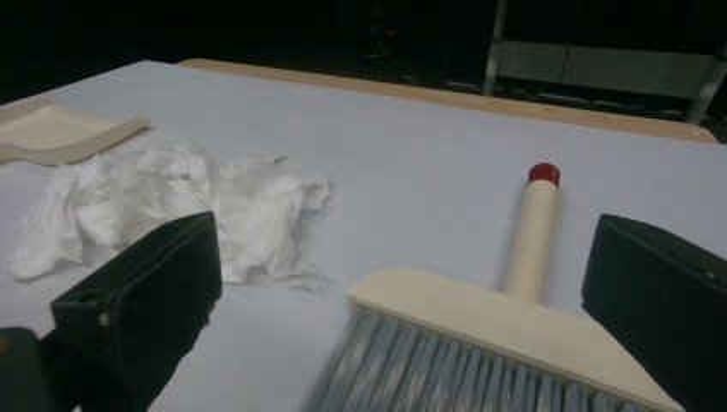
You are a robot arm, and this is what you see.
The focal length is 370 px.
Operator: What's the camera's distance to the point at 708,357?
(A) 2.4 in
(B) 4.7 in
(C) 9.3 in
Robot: (A)
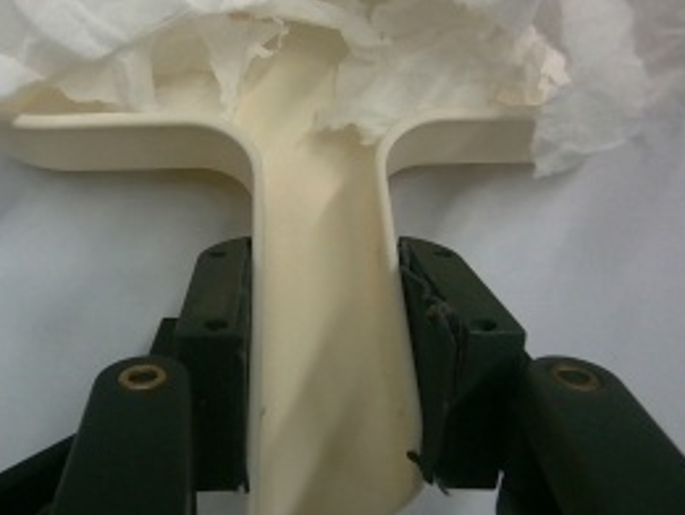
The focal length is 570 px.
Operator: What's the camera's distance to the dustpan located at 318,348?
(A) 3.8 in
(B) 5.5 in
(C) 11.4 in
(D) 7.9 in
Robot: (A)
